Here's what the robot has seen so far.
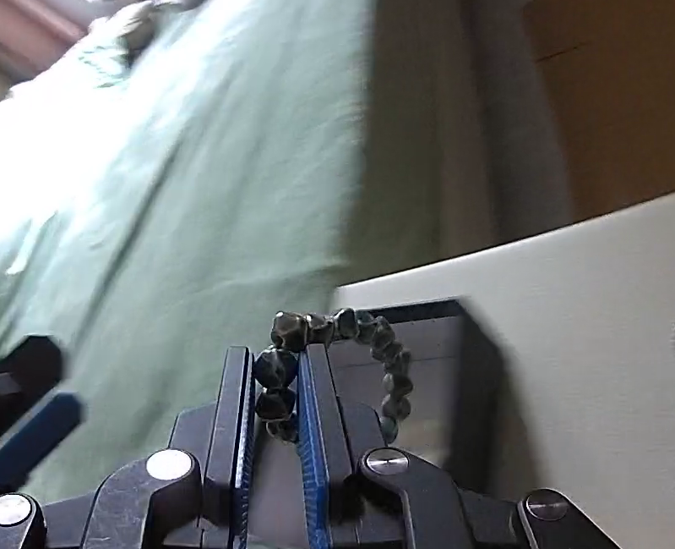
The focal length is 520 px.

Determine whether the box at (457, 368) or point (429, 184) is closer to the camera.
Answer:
The box at (457, 368)
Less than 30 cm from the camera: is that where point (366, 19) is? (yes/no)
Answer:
No
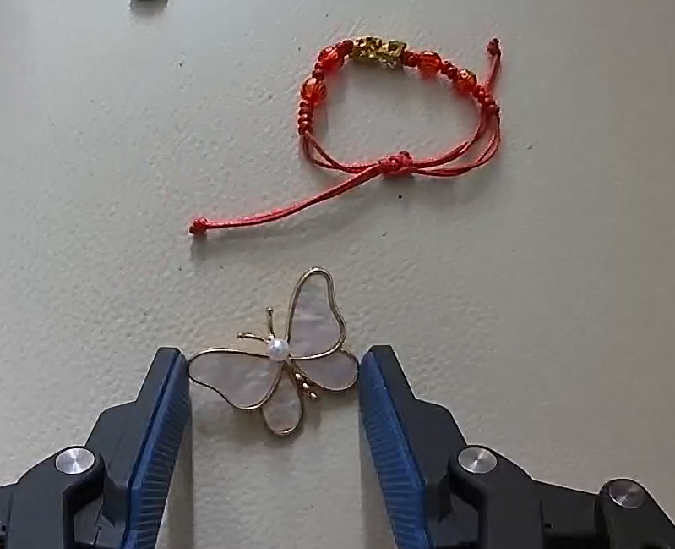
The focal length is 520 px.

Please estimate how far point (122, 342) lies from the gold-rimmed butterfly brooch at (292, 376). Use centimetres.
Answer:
4.4 cm
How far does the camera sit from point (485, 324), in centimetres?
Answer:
13.2 cm
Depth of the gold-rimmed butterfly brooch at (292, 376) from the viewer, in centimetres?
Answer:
12.5 cm
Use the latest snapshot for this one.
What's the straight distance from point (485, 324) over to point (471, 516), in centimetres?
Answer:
6.4 cm
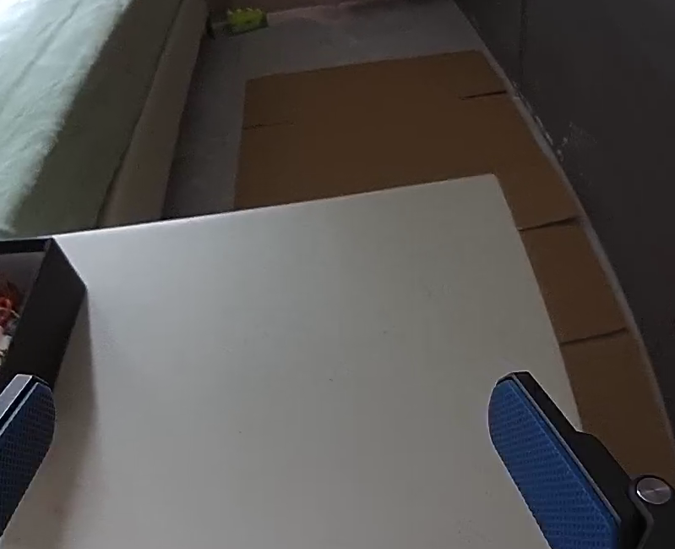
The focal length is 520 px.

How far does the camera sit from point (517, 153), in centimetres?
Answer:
105.3 cm
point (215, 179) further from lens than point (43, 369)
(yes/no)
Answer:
Yes
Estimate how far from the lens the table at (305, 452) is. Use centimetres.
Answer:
27.8 cm
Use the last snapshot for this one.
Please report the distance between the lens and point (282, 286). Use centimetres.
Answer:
35.4 cm
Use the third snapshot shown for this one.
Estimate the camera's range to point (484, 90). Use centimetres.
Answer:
121.0 cm
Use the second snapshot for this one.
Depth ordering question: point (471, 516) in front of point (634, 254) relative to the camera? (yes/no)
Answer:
Yes
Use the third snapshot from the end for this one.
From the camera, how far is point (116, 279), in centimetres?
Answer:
59.4 cm
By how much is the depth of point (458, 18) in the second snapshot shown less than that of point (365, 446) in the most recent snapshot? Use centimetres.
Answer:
12.5 cm
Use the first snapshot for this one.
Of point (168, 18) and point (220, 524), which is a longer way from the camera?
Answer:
Point (168, 18)
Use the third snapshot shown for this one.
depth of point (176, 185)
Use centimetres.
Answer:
111.4 cm
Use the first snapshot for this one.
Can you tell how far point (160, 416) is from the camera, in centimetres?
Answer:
39.4 cm
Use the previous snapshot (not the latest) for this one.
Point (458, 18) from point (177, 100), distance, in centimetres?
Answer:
9.3 cm
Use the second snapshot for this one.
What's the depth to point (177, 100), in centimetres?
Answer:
13.8 cm
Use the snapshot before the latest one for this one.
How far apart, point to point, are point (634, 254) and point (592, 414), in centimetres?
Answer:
4.8 cm
